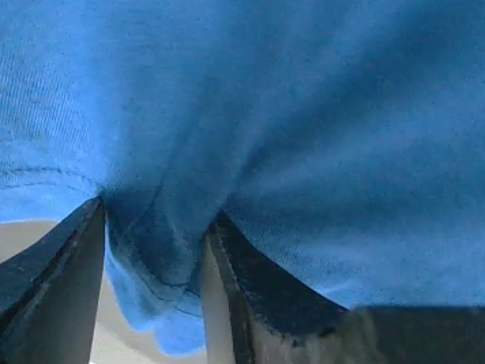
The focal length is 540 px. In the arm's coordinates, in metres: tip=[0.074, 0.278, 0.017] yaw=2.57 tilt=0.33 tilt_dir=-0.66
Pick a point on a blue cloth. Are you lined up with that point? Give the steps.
Blue cloth: at (314, 30)
Going straight down, the gripper lands at: (149, 210)
Gap right in the picture ≈ 0.032 m
Gap up in the picture ≈ 0.062 m
Picture right, in the arm's axes = (cos(yaw), sin(yaw)) = (cos(2.57), sin(2.57)) = (-0.841, 0.541)
Picture up, in the arm's axes = (-sin(yaw), cos(yaw)) = (-0.541, -0.841)
Move = gap right × picture right + gap up × picture up = 0.032 × (-0.841, 0.541) + 0.062 × (-0.541, -0.841) = (-0.060, -0.035) m
Target = tip + move = (0.074, 0.278) + (-0.060, -0.035) = (0.014, 0.243) m
Distance to move = √((-0.060)² + (-0.035)²) = 0.069 m
Lined up (within 0.02 m)? 0.069 ≥ 0.02, so no
